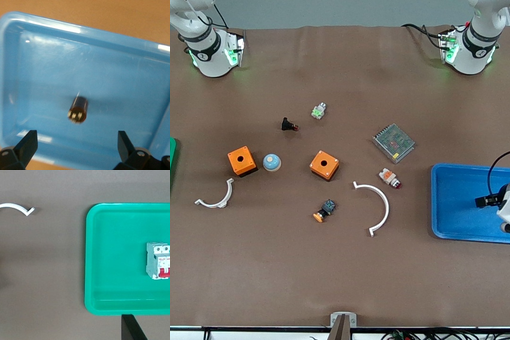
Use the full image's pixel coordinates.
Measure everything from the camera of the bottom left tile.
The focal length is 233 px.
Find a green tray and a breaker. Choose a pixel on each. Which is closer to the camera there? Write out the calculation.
Green tray: pixel (115, 258), depth ≈ 53.9 cm
Breaker: pixel (160, 260), depth ≈ 47.3 cm
Comparison: 47.3 < 53.9
Closer to the camera: breaker
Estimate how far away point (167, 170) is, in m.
0.494
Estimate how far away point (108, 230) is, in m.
0.523
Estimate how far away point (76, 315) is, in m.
0.571
